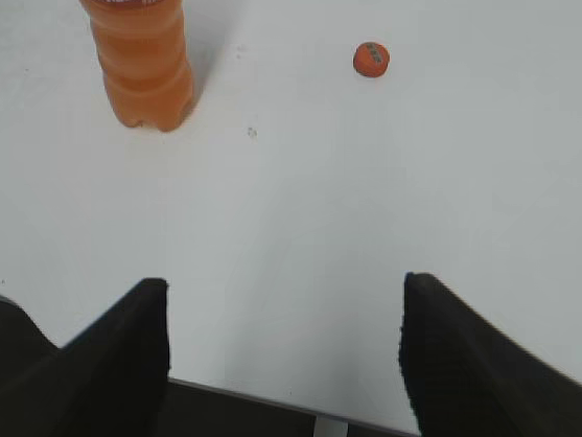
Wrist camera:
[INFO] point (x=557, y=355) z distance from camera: 344 millimeters
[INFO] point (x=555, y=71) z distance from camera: 464 millimeters
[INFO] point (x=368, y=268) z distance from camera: 359 millimeters
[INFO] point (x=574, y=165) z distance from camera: 419 millimeters
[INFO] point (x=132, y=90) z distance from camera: 347 millimeters
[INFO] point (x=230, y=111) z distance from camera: 406 millimeters
